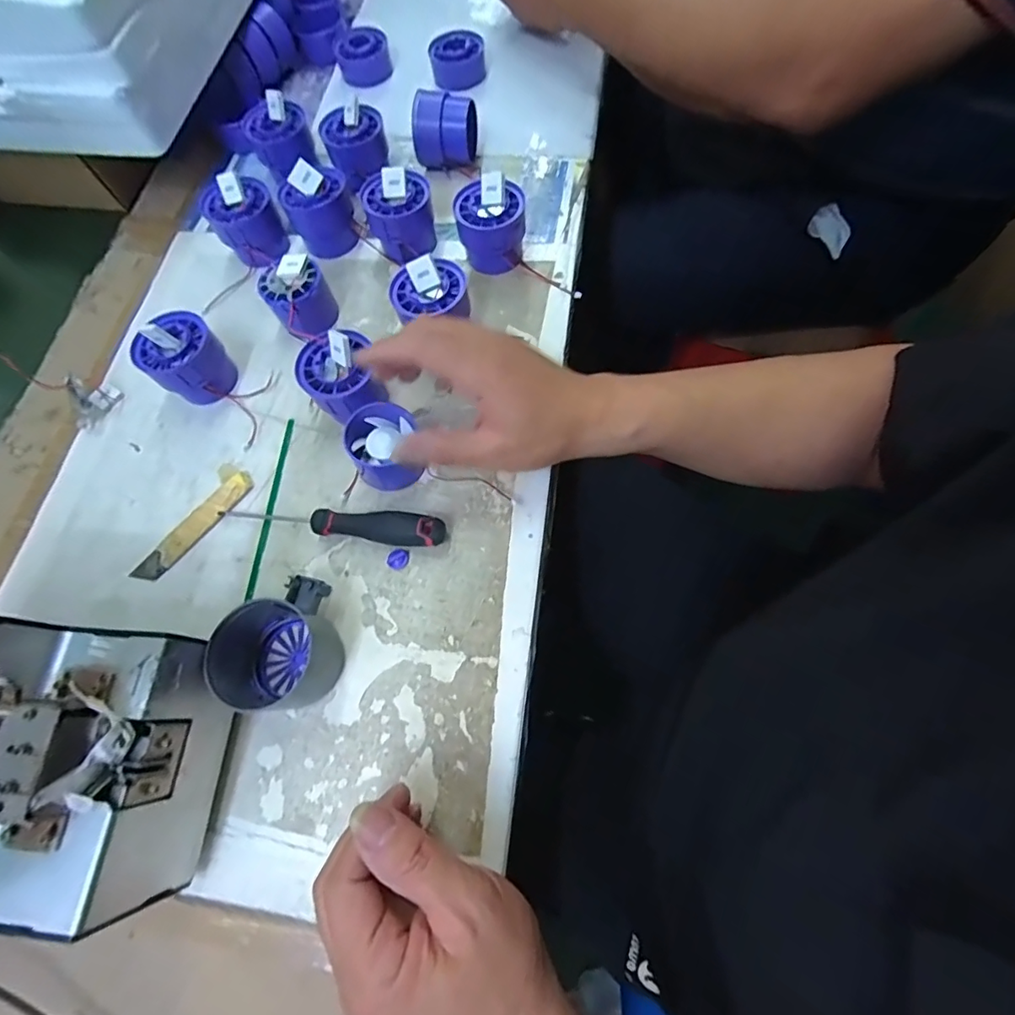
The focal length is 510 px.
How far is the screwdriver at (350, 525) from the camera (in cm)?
34.4
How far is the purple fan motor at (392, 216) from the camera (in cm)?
42.1
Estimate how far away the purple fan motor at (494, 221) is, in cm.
40.4
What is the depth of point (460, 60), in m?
0.501
